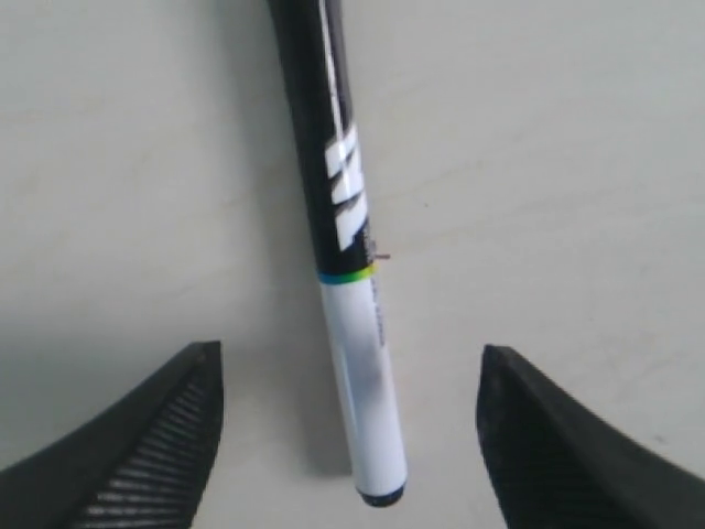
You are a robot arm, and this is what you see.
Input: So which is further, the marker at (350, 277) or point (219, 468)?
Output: Point (219, 468)
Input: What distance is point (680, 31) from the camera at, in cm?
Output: Approximately 12.9 cm
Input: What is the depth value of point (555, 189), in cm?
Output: Approximately 14.0 cm
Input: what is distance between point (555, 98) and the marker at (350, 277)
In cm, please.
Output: Approximately 6.6 cm
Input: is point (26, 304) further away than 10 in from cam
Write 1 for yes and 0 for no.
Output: 0
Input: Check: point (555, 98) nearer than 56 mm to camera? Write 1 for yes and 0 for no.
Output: 0
